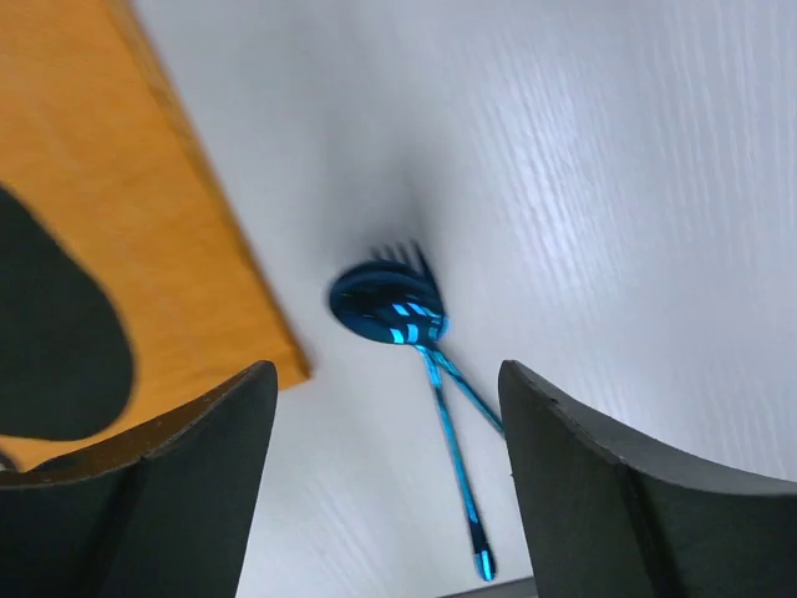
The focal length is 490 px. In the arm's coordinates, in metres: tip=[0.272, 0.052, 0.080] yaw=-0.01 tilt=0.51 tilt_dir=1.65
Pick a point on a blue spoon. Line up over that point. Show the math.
Blue spoon: pixel (386, 305)
Going straight down, the gripper lands at: (393, 314)
Error right in the image ≈ -0.003 m
Error up in the image ≈ 0.003 m
Image right, in the arm's axes = (cos(yaw), sin(yaw)) = (cos(-0.01), sin(-0.01)) = (1.000, -0.010)
Image up, in the arm's axes = (-sin(yaw), cos(yaw)) = (0.010, 1.000)
Move = error right · image right + error up · image up = -0.003 · (1.000, -0.010) + 0.003 · (0.010, 1.000) = (-0.003, 0.003) m
Goal = tip + move = (0.272, 0.052) + (-0.003, 0.003) = (0.269, 0.055) m
Distance to move = √((-0.003)² + 0.003²) = 0.004 m
Lined up to begin with (within 0.02 m)? 0.004 < 0.02, so yes
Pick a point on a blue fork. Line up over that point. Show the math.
Blue fork: pixel (435, 298)
Going straight down, the gripper lands at: (393, 314)
Error right in the image ≈ 0.016 m
Error up in the image ≈ 0.003 m
Image right, in the arm's axes = (cos(yaw), sin(yaw)) = (cos(-0.01), sin(-0.01)) = (1.000, -0.010)
Image up, in the arm's axes = (-sin(yaw), cos(yaw)) = (0.010, 1.000)
Move = error right · image right + error up · image up = 0.016 · (1.000, -0.010) + 0.003 · (0.010, 1.000) = (0.016, 0.003) m
Goal = tip + move = (0.272, 0.052) + (0.016, 0.003) = (0.288, 0.055) m
Distance to move = √(0.016² + 0.003²) = 0.016 m
Lined up to begin with (within 0.02 m)? 0.016 < 0.02, so yes
